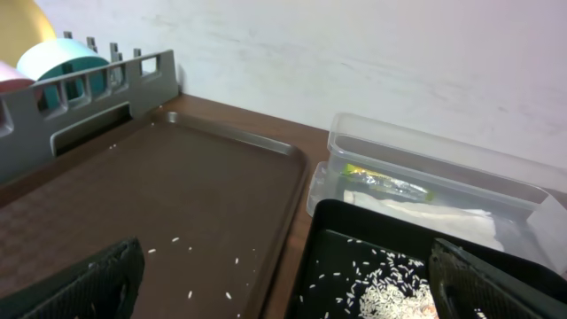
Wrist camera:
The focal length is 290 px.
(1) In 3D, how far are the fingertips from the black tray located at (x=345, y=221)?
Solution: ~268 mm.
(2) Project the fingertip-to-brown tray located at (x=196, y=181) vector onto the approach axis: how long is it?
Solution: ~268 mm.
(3) Compared with the jaws, is the brown tray located at (x=196, y=181) on the left or the right?
Solution: Left.
